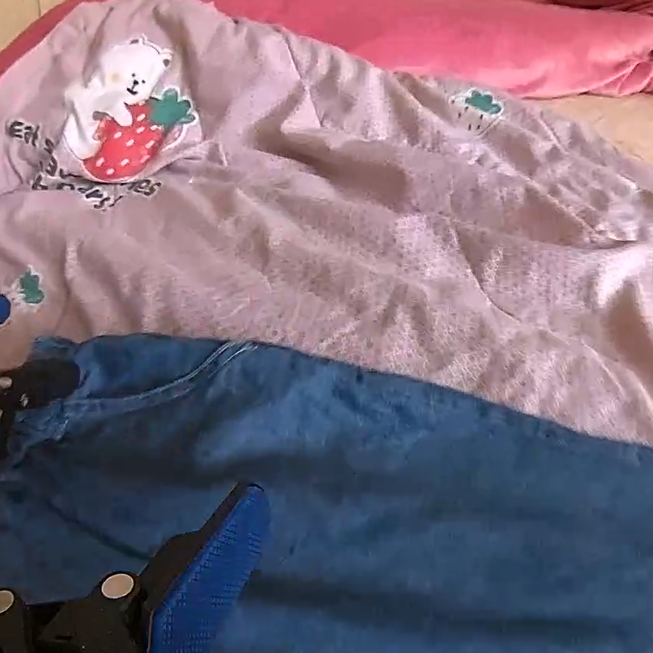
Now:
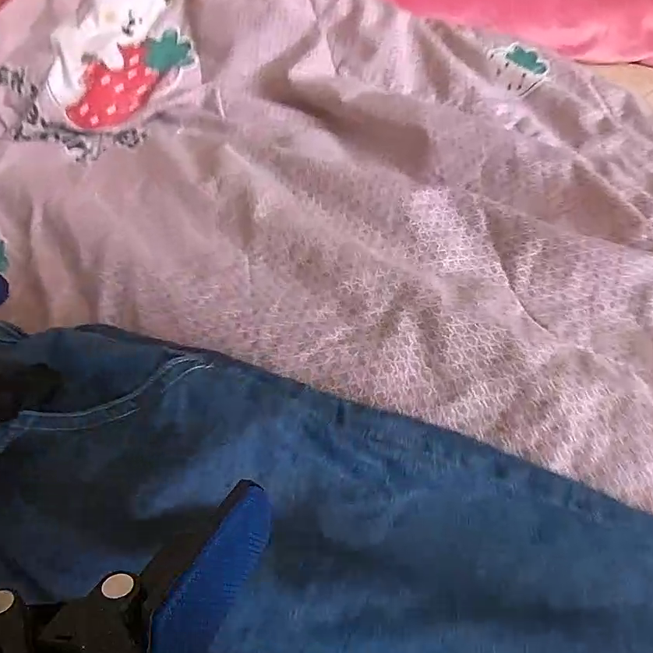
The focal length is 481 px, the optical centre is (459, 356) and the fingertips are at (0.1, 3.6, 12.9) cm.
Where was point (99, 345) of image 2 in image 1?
[145, 344]
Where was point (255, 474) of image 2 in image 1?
[294, 428]
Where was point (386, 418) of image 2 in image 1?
[395, 378]
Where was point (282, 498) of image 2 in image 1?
[315, 443]
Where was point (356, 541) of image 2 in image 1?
[375, 471]
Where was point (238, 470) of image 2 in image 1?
[281, 425]
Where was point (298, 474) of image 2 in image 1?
[328, 424]
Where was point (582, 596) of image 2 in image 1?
[555, 502]
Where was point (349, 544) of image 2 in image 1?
[371, 471]
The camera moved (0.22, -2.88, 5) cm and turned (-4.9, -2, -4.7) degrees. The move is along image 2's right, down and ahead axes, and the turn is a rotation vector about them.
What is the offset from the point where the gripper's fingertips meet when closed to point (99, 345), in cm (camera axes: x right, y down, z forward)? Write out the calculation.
Same point in image 1: (145, 344)
Lens distortion: too large to triangulate
Estimated depth ~ 13.9 cm
Right of the camera ~ -13.1 cm
Down from the camera ~ -0.4 cm
From the fingertips = (right, down, depth) - fingertips = (-13.1, -0.4, 13.9) - (0.1, 3.6, 12.9) = (-13.2, -4.0, 1.0) cm
Would the fingertips close on that exact spot? no
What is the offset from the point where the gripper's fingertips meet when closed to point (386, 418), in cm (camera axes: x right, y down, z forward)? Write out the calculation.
Same point in image 1: (395, 378)
Lens distortion: small
Corrected for the turn = (395, 378) rotated by (4.9, 2, 4.7) degrees = (412, 332)
Shift in y = 332 - 418 = -86 px
Pixels from centre = 332 - 356 = -24 px
Depth = (focal length * move down - pixels from centre * move ahead) / shift = (481 * (-2.88) - (-24) * 5) / (-86) = (-1385.28 - (-120)) / (-86) = -1265.28 / (-86) = 14.7 cm
Right of the camera = (x - centre x) * depth / focal length = (386 - 459) * 14.7 / 481 = -2.2 cm
Down from the camera = (y - centre y) * depth / focal length = (418 - 356) * 14.7 / 481 = 1.9 cm
From the fingertips = (right, down, depth) - fingertips = (-2.2, 1.9, 14.7) - (0.1, 3.6, 12.9) = (-2.3, -1.7, 1.8) cm
Would the fingertips close on that exact spot? no
